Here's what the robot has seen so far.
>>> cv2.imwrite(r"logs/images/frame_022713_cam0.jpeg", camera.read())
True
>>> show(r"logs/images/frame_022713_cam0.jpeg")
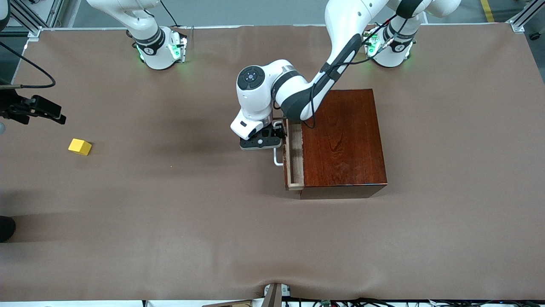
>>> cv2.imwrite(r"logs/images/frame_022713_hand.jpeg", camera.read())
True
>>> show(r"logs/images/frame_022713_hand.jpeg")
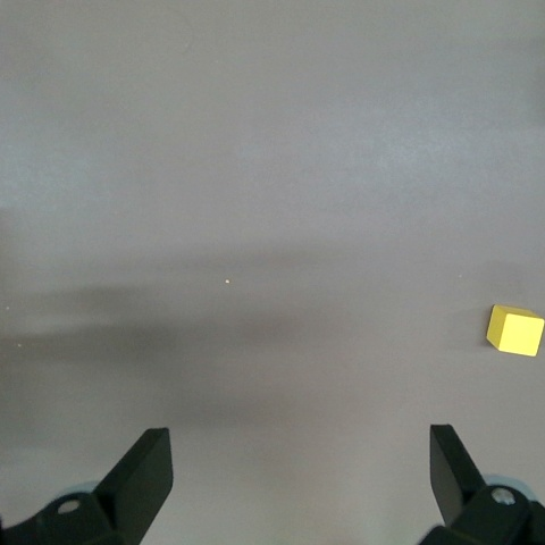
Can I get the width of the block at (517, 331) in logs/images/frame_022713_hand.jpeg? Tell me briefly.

Something like 6.5 centimetres.

